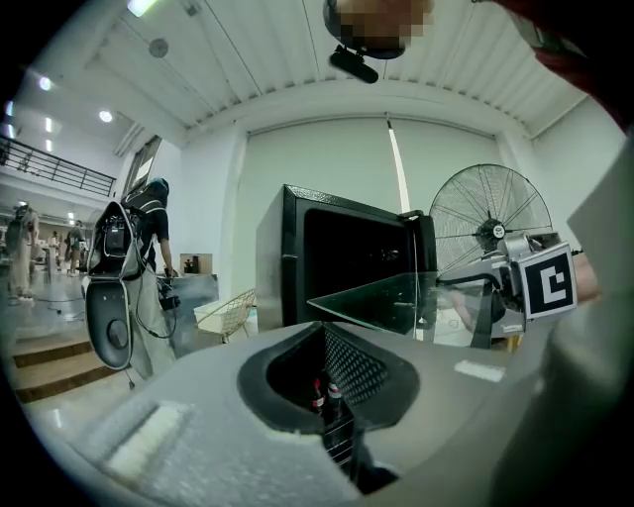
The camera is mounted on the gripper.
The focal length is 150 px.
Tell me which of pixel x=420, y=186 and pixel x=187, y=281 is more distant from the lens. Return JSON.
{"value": "pixel x=420, y=186"}

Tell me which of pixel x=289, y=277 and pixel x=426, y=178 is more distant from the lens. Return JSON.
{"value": "pixel x=426, y=178"}

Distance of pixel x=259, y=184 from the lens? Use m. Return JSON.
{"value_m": 1.45}

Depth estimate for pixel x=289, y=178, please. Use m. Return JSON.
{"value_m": 1.41}

